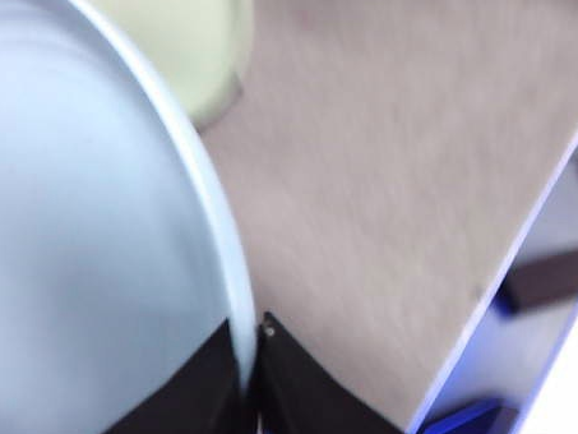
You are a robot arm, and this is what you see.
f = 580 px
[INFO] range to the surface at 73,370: 0.170 meters
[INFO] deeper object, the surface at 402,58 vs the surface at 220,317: The surface at 402,58
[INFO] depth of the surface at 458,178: 0.461 meters
